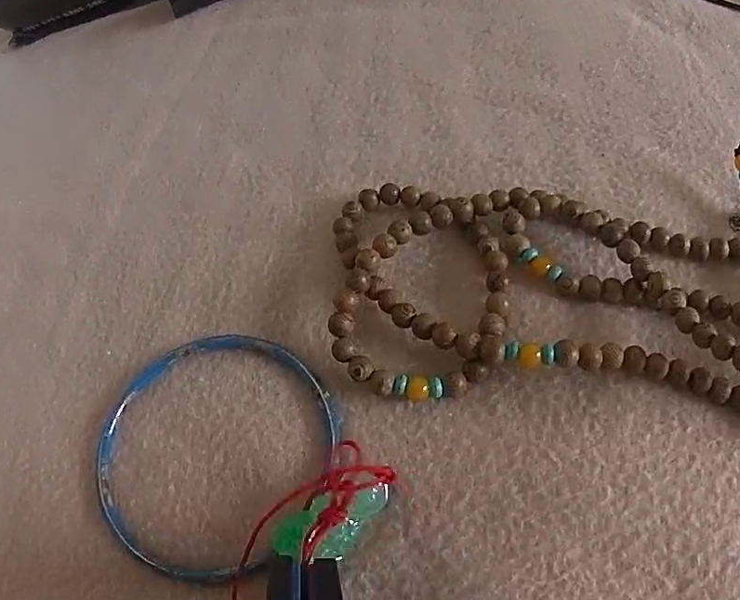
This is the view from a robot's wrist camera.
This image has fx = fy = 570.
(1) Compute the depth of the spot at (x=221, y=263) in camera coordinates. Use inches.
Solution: 7.2 in
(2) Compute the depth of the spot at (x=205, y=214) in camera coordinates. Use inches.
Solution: 7.7 in
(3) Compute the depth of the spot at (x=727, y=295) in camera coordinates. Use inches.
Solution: 5.7 in
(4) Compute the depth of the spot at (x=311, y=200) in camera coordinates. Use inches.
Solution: 7.5 in
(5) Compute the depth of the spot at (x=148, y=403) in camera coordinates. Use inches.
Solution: 6.2 in
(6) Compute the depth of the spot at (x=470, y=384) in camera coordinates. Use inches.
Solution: 5.7 in
